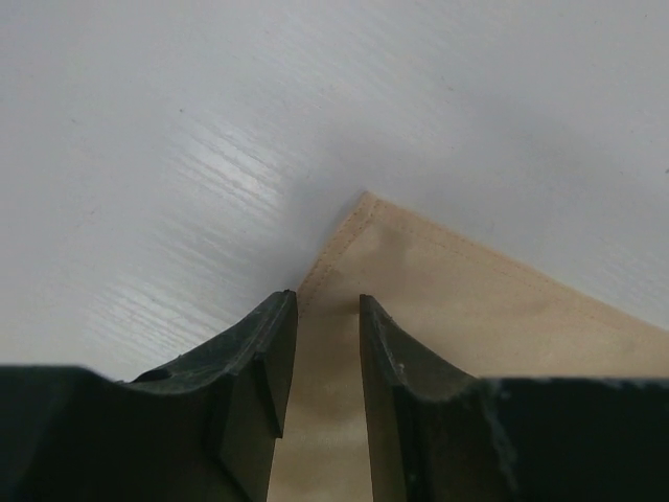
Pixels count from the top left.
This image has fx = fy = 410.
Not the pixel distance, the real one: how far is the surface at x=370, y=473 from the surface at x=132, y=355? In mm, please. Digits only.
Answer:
115
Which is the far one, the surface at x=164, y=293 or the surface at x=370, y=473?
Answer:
surface at x=164, y=293
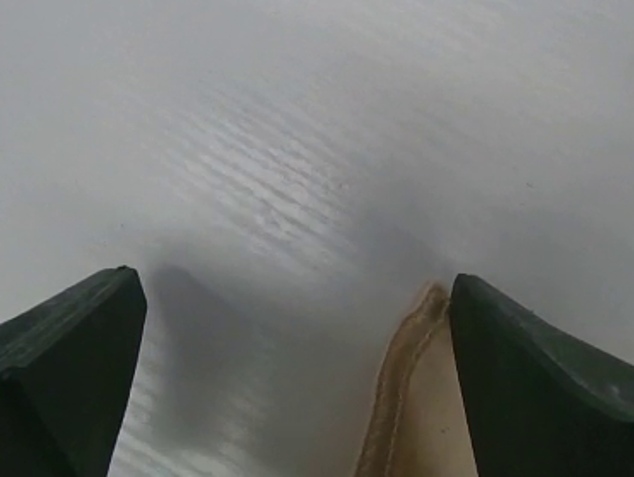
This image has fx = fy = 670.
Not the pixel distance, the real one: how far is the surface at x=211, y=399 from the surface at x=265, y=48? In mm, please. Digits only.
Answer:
86
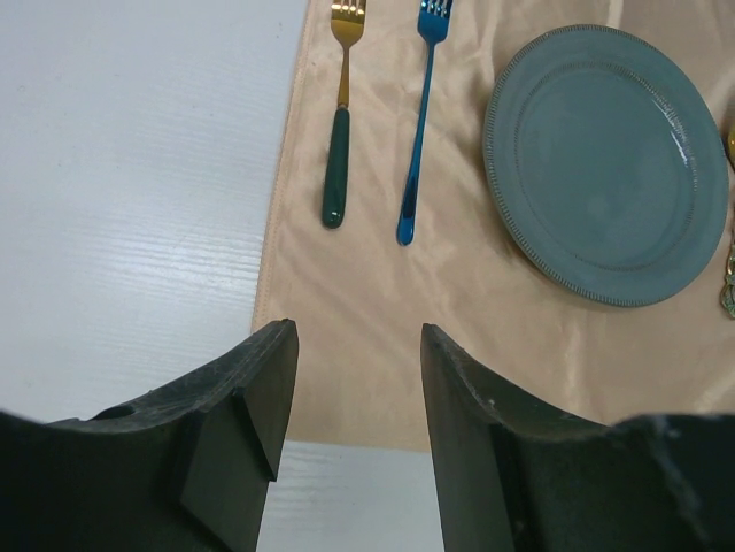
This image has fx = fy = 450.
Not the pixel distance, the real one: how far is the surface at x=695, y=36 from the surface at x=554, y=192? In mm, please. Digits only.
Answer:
228
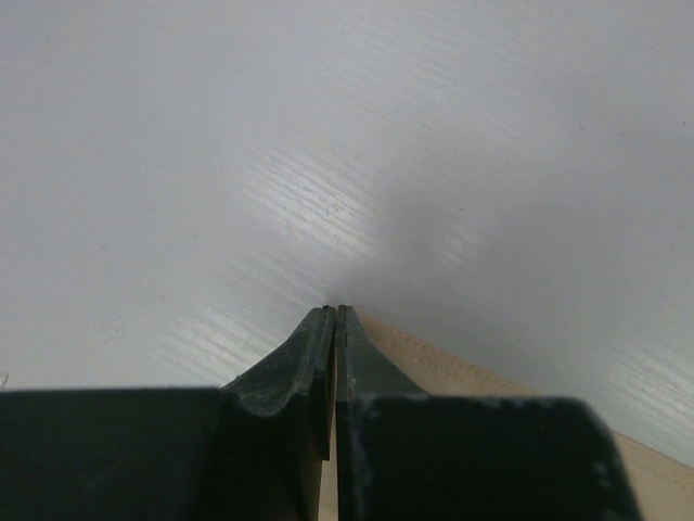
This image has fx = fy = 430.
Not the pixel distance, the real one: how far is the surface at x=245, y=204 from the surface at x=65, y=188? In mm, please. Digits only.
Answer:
74
